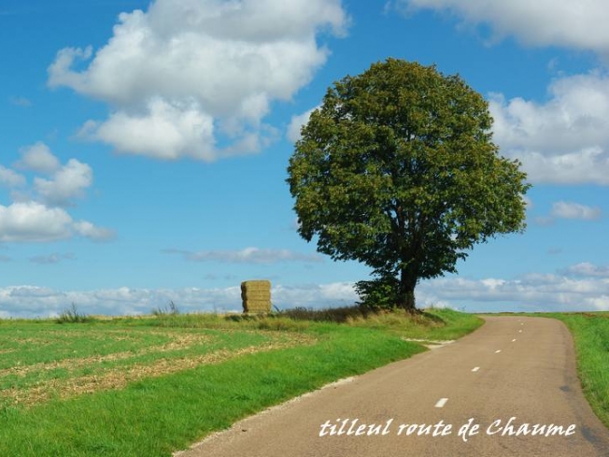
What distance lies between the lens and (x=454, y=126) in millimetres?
49127

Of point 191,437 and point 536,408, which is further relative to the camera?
point 536,408

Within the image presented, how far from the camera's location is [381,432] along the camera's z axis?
13523 mm

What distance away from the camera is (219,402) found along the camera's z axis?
53.7ft

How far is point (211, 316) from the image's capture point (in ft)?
188

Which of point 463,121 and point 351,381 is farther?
point 463,121

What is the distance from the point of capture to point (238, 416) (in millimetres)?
15571

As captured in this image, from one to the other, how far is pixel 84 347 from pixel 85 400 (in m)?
16.4

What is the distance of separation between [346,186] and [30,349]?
21962 millimetres

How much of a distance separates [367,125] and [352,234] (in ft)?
23.4

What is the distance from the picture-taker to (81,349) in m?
30.4

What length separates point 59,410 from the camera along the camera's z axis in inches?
587

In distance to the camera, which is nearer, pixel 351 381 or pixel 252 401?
pixel 252 401

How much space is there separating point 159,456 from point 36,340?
27.5m

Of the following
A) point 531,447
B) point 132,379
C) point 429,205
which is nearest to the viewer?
point 531,447

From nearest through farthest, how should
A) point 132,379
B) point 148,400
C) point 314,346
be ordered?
point 148,400
point 132,379
point 314,346

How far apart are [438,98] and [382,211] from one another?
8.28 m

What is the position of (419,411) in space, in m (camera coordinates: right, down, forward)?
(2.40, 3.80, 15.63)

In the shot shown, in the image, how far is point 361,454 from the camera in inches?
464

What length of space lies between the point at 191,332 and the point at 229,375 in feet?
77.8

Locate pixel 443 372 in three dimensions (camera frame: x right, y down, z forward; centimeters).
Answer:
(432, 448, 2344)

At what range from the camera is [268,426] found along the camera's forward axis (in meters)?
14.4

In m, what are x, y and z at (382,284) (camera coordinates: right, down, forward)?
(5.29, 3.80, 51.03)
